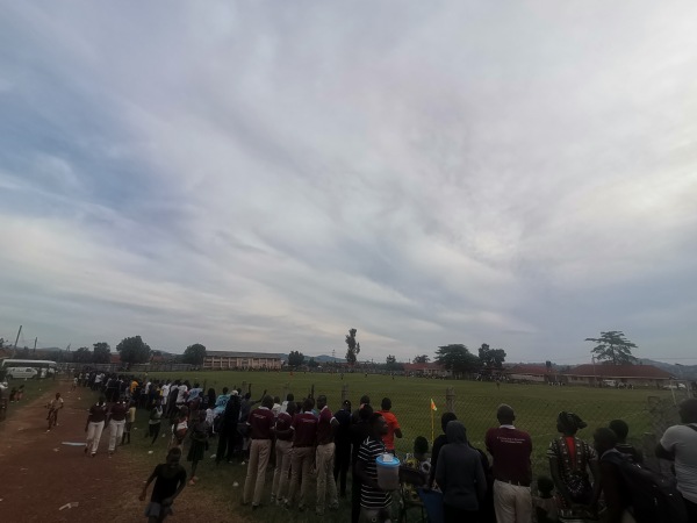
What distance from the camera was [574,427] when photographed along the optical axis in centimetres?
496

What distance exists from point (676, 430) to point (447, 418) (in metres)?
2.85

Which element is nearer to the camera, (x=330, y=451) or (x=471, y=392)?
(x=330, y=451)

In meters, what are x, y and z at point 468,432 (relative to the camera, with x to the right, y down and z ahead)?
(5.11, 7.28, 16.55)

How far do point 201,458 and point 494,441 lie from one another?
985cm

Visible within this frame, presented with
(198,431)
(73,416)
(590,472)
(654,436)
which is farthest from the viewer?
(73,416)

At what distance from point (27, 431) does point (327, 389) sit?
2414 centimetres

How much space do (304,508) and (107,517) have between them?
12.6 feet

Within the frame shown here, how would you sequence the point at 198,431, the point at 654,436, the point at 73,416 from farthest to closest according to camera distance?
the point at 73,416
the point at 198,431
the point at 654,436

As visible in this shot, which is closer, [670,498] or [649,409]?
[670,498]

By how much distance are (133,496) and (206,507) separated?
1.94 metres

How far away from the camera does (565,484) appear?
193 inches

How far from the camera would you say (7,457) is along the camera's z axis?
1172 cm

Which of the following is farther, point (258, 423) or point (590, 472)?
point (258, 423)

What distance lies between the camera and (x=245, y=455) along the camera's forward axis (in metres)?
11.8

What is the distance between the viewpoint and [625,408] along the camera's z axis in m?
25.9

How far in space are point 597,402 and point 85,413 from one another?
33.9m

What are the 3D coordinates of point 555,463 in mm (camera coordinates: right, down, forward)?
(2654, 2579, 4984)

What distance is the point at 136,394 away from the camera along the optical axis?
75.6ft

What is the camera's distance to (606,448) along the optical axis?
14.4 ft

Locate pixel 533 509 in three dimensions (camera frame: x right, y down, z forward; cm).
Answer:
(264, 353, 555)

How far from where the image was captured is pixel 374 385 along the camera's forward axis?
48531mm

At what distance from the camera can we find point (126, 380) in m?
25.9
